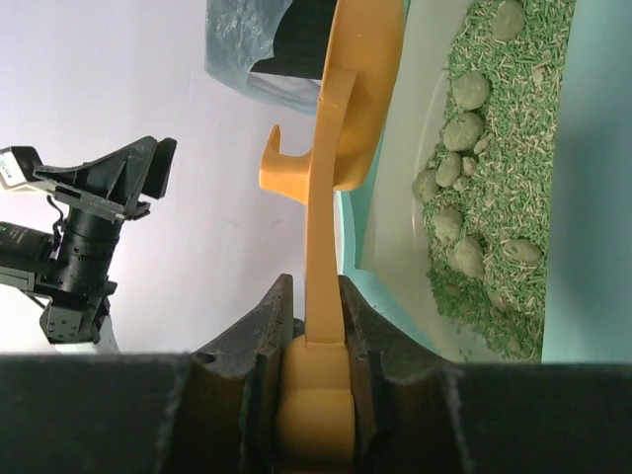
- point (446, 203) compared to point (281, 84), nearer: point (446, 203)
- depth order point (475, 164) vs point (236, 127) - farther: point (236, 127)
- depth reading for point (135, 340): 88 cm
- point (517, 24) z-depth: 30 cm
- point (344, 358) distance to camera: 8 cm
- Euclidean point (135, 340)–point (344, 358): 92 cm
